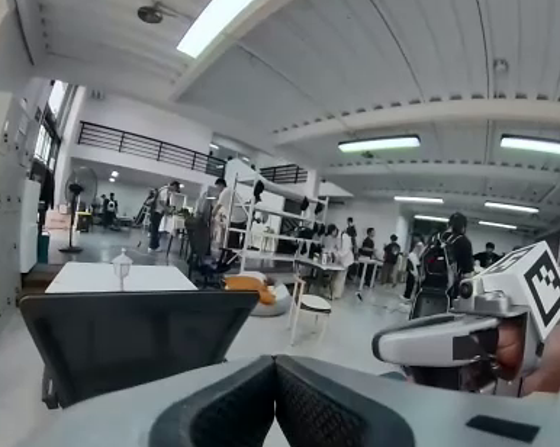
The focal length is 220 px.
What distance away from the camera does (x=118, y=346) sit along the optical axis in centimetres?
33.7

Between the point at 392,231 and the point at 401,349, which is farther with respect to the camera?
the point at 392,231

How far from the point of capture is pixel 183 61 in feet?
7.156

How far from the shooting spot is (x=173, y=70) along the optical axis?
2.337m

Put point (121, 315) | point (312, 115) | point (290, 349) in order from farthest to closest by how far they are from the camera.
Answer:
point (312, 115), point (290, 349), point (121, 315)

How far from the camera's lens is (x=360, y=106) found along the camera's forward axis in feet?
8.903

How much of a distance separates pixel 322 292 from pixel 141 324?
158.46 inches

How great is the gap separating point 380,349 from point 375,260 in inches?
197.73

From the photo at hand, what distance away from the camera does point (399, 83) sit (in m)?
2.073

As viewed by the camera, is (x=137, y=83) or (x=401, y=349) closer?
(x=401, y=349)

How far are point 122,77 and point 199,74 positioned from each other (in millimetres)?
1087

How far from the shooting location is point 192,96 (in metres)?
2.962

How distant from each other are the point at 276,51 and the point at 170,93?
1572mm

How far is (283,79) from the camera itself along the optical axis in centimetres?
243.3

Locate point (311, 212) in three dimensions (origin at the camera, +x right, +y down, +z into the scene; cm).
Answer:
(63.9, -22.8, 450.3)

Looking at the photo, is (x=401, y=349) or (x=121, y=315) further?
(x=121, y=315)

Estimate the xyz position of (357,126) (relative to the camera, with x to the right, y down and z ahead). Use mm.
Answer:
(1074, -1353, 2903)

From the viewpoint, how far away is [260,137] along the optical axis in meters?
4.080

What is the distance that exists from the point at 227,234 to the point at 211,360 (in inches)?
121.48

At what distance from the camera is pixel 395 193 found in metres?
4.744

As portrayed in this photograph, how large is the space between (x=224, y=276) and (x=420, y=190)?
4692 millimetres

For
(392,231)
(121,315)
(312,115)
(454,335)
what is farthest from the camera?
(392,231)

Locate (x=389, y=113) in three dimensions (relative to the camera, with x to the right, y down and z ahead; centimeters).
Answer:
(139.1, -141.9, 255.9)
